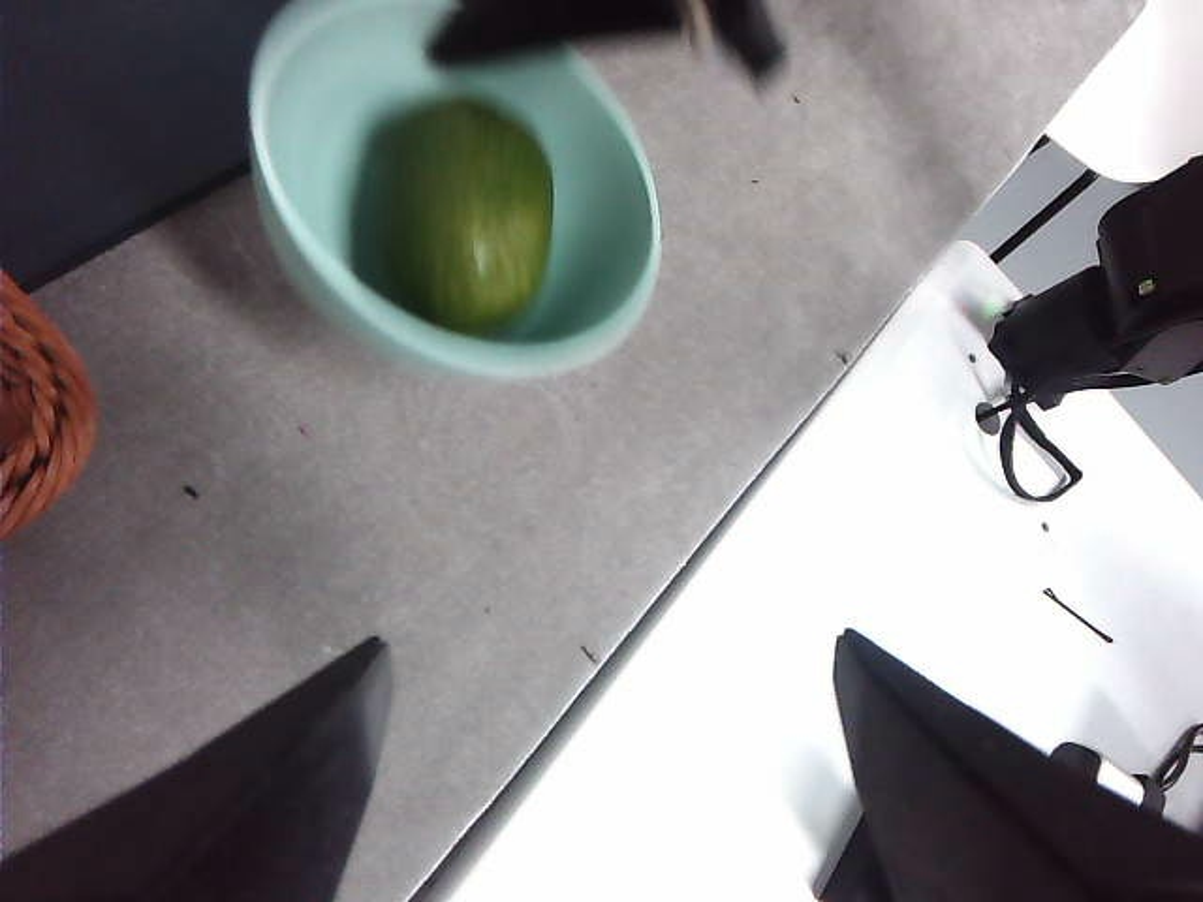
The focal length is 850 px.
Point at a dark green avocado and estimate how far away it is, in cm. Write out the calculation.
Pixel: (461, 215)
Endpoints: (391, 214), (550, 219)
Apparent span = √((550 − 391)² + (219 − 214)²) = 159 px
Actual span ≈ 5.2 cm
Distance = focal length × actual span ÷ apparent span = 850 × 5.2 ÷ 159 = 27.8 cm
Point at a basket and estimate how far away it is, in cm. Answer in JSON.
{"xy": [34, 403], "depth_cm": 23.2}
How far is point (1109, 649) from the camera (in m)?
0.485
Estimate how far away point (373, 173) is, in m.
0.283
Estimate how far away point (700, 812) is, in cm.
34.7
